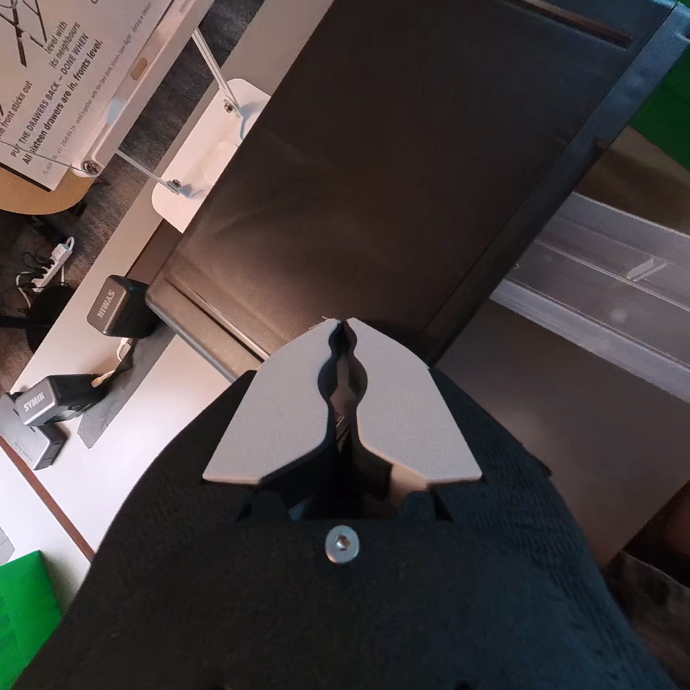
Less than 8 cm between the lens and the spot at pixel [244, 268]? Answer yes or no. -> no
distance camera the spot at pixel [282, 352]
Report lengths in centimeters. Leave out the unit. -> 10.4
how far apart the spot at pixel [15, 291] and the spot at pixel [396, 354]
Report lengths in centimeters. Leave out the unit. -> 213.6
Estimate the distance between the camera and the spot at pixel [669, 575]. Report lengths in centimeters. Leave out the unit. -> 30.1
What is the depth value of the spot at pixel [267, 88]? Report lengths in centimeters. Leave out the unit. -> 40.8
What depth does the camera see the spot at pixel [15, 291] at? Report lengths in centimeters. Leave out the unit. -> 143.4
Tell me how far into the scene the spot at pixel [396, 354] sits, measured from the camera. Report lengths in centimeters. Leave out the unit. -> 10.2
